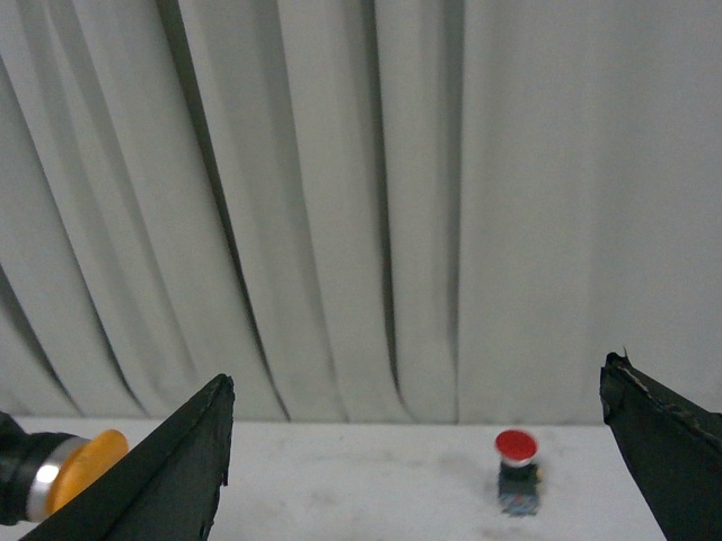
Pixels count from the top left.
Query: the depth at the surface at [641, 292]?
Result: 16.8 inches
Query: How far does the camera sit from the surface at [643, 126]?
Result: 14.6 inches
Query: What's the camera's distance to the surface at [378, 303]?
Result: 18.9 inches
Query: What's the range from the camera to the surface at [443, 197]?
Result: 16.8 inches
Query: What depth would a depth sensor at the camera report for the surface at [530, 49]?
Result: 14.2 inches
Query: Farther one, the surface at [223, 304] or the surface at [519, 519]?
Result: the surface at [223, 304]
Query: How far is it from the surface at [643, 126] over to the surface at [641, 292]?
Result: 6.1 inches
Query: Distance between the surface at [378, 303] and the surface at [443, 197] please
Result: 5.2 inches
